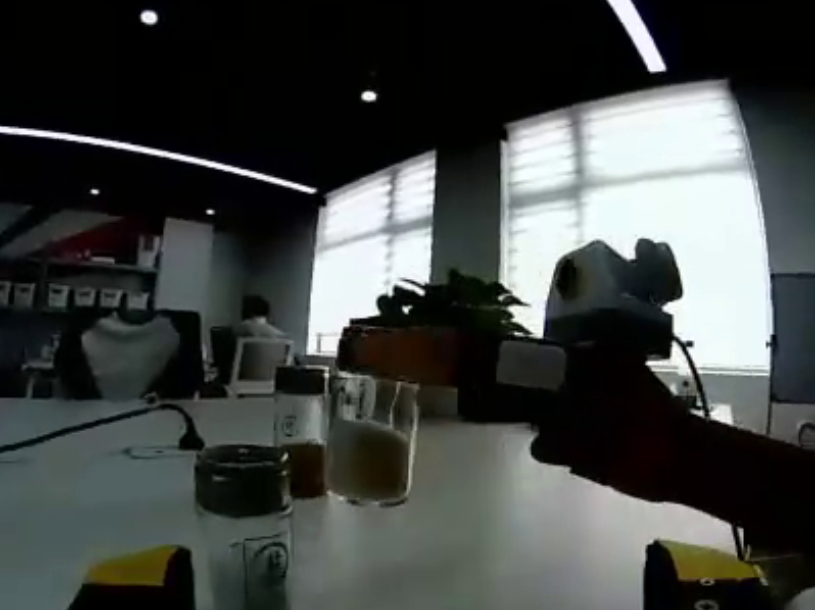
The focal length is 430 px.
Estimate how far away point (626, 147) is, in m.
2.20
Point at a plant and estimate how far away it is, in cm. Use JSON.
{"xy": [478, 305], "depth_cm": 103.7}
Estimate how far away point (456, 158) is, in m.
3.08
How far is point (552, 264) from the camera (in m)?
2.58
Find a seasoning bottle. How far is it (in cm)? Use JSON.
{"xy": [301, 384], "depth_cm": 37.7}
